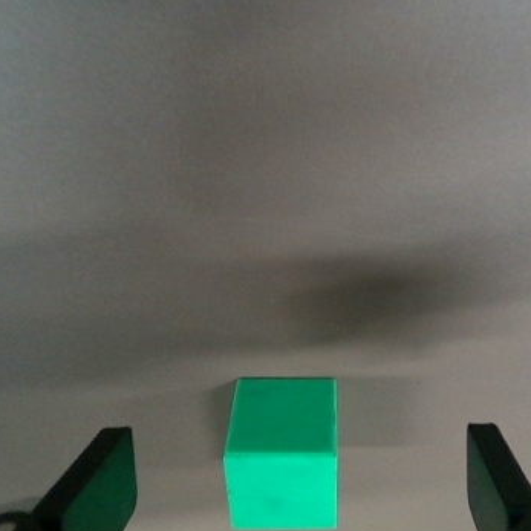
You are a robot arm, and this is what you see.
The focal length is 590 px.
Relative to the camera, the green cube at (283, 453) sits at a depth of 18.3 cm.
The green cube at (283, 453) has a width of 3.5 cm.
